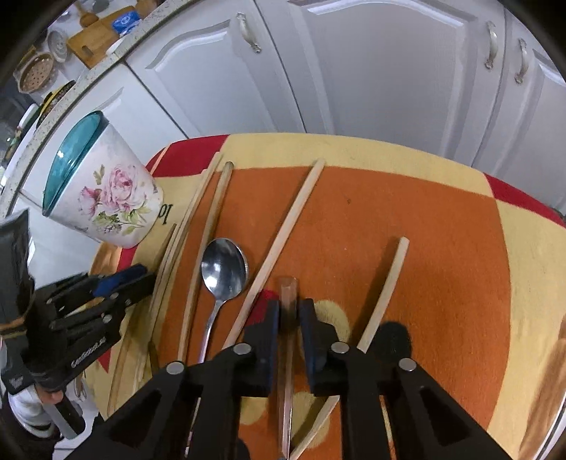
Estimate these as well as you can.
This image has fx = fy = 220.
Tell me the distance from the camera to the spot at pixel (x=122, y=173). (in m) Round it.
0.15 m
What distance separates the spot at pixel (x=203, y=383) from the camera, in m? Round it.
0.06 m
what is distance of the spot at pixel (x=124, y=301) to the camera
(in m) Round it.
0.13 m
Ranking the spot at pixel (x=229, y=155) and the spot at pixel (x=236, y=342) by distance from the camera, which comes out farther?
the spot at pixel (x=229, y=155)
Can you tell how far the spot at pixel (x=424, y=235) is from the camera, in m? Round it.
0.12 m
